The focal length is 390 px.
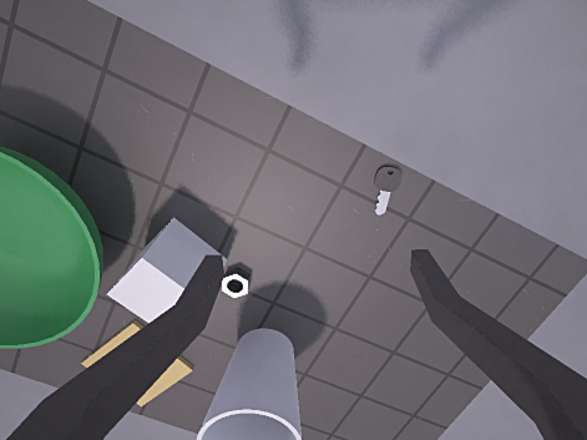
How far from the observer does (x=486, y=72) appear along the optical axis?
0.239 m

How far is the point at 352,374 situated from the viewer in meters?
0.355

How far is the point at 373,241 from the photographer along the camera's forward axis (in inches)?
11.65

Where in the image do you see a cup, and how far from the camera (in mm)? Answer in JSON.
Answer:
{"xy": [254, 392], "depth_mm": 270}

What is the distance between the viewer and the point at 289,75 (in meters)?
0.247

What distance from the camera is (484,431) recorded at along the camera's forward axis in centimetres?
38.0

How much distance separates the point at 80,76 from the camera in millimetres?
255

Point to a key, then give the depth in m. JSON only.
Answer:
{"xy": [386, 186], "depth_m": 0.272}

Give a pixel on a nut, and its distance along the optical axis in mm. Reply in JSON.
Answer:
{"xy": [233, 288], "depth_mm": 315}

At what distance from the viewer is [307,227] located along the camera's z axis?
294 mm

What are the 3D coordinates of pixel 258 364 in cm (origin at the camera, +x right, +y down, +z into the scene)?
(-2.4, 10.5, 29.5)

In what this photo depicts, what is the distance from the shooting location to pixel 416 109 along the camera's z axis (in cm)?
25.1

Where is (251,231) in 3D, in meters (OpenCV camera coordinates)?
(-0.031, 0.008, 0.298)

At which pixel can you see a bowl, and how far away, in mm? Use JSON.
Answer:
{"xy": [3, 247], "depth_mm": 310}

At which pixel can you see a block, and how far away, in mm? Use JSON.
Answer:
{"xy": [161, 272], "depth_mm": 248}
